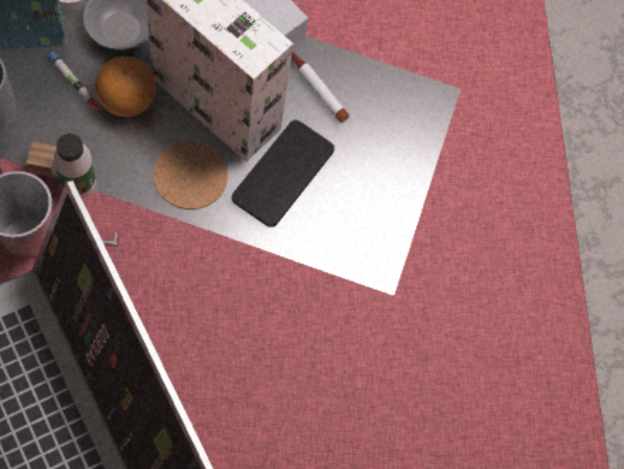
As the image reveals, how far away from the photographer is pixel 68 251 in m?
1.306

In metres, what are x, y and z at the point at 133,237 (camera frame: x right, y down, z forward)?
(-0.219, 0.003, 1.464)

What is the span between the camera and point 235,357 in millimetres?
1421

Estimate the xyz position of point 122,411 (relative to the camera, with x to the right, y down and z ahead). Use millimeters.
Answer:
(-207, 193, 1306)

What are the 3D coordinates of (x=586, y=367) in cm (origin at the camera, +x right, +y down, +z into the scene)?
(33.8, 16.4, 145.5)

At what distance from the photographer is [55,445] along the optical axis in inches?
53.30

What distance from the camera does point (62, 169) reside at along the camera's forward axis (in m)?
1.400

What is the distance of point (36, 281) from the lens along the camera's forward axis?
1421 millimetres

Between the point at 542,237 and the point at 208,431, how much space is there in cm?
48.9

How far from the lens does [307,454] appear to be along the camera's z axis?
1.388 metres

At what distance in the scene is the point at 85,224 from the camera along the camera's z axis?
4.083ft

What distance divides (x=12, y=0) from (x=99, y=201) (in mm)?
263

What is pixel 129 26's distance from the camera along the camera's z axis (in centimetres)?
156.3

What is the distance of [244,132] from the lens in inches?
56.80
